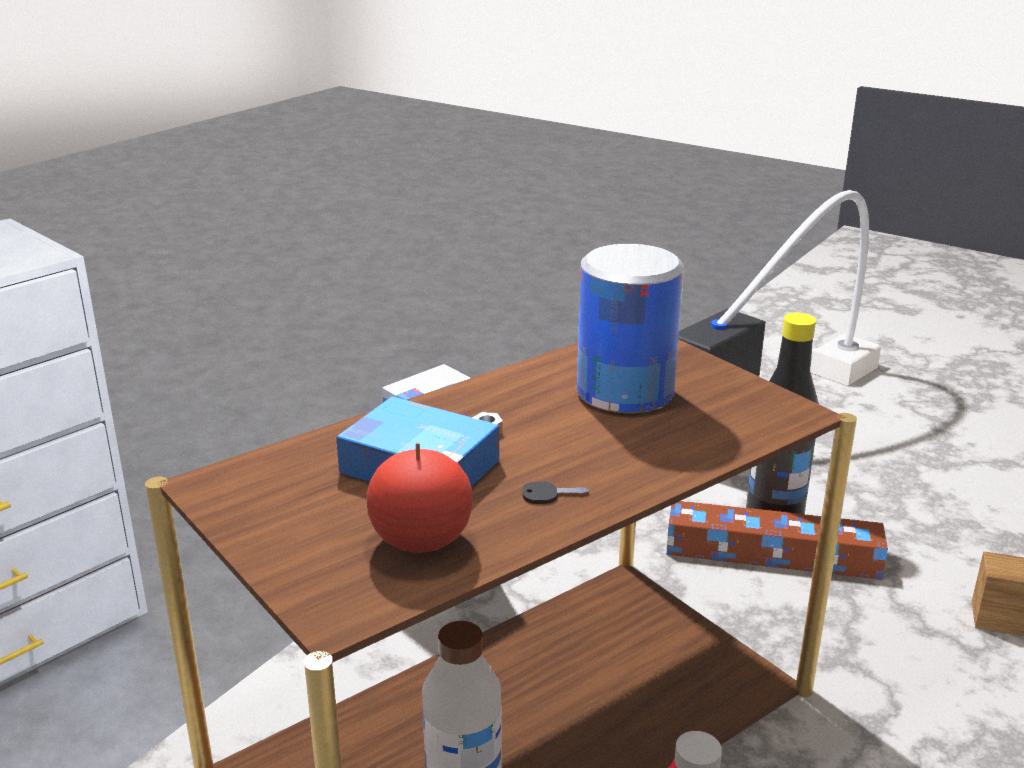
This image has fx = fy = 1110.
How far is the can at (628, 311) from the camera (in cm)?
81.0
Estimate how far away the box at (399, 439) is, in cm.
73.3
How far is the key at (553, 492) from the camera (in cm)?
72.3
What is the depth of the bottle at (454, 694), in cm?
75.4
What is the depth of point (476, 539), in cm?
67.9
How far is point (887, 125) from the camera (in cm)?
190.9
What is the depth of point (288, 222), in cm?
448.5
